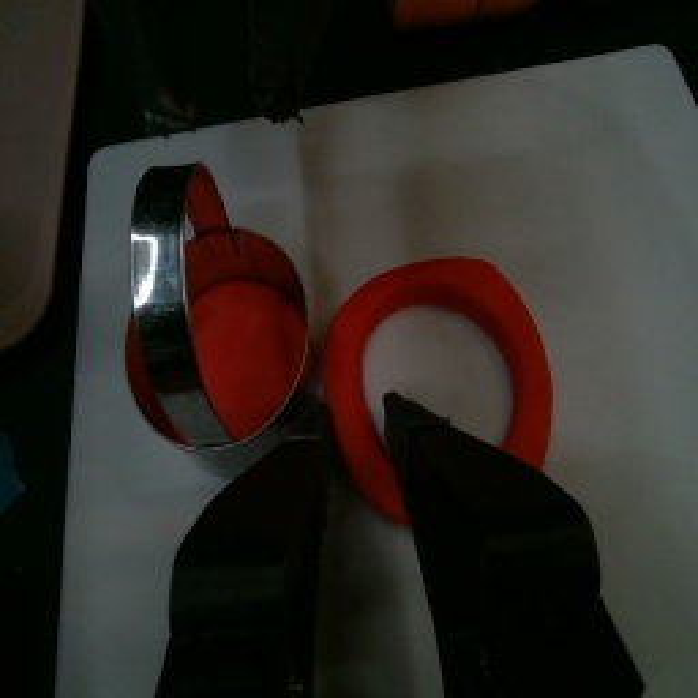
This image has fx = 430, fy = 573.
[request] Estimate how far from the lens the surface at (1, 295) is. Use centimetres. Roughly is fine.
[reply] about 17 centimetres
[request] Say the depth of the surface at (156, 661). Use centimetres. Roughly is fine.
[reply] about 14 centimetres
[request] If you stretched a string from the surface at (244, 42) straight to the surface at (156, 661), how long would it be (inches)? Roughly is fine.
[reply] about 8 inches
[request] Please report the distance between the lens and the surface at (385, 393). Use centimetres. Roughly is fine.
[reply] about 15 centimetres
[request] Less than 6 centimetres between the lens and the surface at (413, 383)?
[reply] no
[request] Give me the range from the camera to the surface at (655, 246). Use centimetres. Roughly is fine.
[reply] about 17 centimetres
